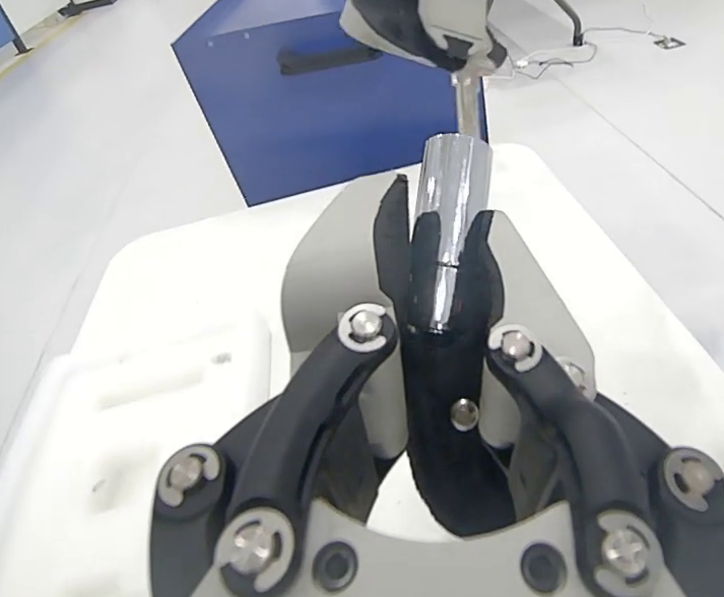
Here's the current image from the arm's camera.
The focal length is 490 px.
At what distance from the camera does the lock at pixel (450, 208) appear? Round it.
0.12 meters
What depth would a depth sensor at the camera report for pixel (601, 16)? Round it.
2.54 meters
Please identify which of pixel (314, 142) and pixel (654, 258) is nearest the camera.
pixel (314, 142)
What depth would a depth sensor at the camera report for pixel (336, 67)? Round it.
0.62 meters
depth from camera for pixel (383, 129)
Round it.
0.70 meters
